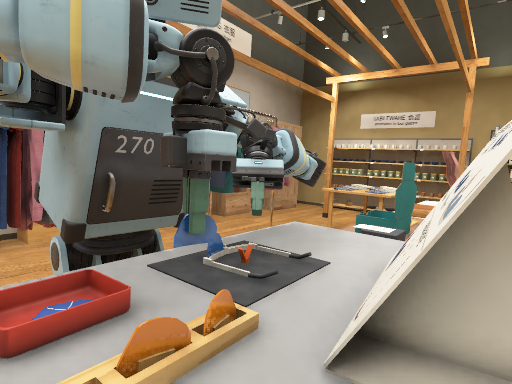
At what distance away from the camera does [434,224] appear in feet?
1.04

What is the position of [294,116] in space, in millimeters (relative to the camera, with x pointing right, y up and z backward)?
(1033, 2026, -8440)

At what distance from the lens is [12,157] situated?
1385 millimetres

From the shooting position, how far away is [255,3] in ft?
22.12

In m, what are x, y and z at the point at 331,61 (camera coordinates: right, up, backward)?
(1.940, 3.353, -8.080)

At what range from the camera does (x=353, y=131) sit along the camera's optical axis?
25.599 ft

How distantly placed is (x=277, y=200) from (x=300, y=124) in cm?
269.9

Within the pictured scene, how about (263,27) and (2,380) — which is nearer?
(2,380)

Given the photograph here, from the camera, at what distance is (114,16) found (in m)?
0.31

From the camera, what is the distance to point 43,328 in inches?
11.76

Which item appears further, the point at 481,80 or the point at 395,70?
the point at 481,80

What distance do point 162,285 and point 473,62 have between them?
6.11m

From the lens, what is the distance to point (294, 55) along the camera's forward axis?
814.0cm

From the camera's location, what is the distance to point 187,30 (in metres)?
3.35

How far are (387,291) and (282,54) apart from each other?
823.7 cm

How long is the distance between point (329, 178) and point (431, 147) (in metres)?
2.37

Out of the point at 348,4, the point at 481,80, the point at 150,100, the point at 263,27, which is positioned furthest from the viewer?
the point at 348,4

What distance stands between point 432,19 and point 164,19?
309.73 inches

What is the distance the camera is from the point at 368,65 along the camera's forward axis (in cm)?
751.7

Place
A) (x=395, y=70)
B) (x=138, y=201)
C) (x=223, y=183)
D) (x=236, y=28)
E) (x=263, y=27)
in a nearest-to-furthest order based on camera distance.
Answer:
(x=138, y=201)
(x=223, y=183)
(x=236, y=28)
(x=263, y=27)
(x=395, y=70)

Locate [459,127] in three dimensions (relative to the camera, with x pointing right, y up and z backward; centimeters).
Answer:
(417.6, 132.4, -645.3)

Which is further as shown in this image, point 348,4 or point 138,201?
point 348,4

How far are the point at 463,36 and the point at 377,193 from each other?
15.376 feet
